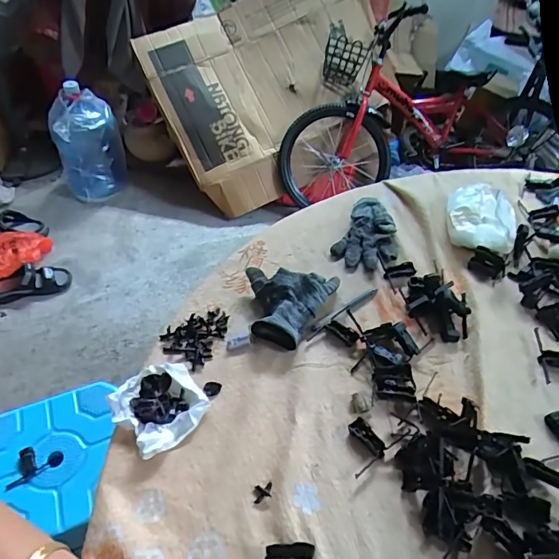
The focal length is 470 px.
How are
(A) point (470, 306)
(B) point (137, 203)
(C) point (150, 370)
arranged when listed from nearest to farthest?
(C) point (150, 370) < (A) point (470, 306) < (B) point (137, 203)

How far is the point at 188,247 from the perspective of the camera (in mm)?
2113

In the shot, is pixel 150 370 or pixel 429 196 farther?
pixel 429 196

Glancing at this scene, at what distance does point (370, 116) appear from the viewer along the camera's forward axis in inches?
82.62

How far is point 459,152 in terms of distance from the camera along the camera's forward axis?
221.5cm

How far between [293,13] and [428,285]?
6.894 feet

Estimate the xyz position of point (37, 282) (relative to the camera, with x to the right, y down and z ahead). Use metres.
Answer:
(-0.967, 0.011, 1.860)

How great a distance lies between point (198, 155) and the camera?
2.312 meters

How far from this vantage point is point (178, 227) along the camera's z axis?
7.329ft

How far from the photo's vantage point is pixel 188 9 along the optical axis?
239.1 cm

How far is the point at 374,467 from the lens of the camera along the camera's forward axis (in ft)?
1.672

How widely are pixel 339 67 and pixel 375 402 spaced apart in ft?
6.352

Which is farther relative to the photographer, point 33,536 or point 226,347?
point 226,347

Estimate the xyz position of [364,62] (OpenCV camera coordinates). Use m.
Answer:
(0.389, -0.992, 2.133)

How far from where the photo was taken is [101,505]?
1.606 ft

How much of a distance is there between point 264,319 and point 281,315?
0.024 m

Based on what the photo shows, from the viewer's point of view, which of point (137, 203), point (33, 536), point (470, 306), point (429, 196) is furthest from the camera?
point (137, 203)

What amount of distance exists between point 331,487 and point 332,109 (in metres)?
1.989

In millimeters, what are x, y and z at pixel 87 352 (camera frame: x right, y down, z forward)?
(-674, 257, 1637)

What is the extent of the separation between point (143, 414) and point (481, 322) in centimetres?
46.3

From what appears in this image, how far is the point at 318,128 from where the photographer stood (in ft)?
7.237

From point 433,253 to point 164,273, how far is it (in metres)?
1.419

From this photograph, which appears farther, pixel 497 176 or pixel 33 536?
pixel 497 176
